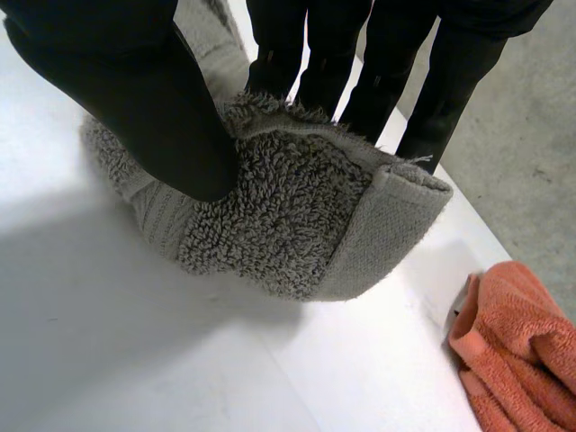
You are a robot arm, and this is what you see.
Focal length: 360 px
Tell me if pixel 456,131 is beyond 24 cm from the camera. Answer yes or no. yes
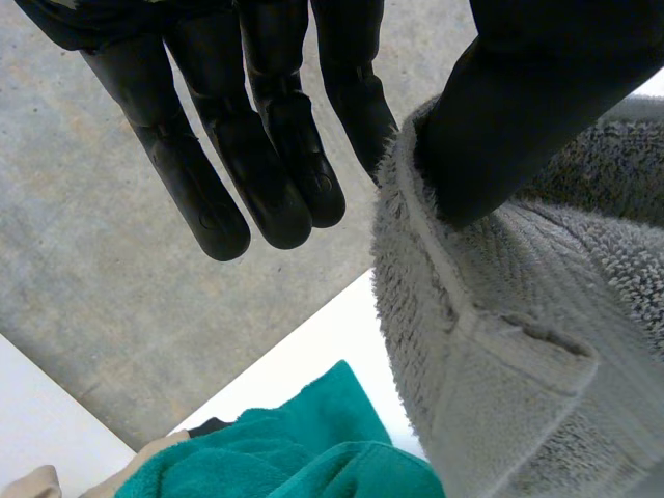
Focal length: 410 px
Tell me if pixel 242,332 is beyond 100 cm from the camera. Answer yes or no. no
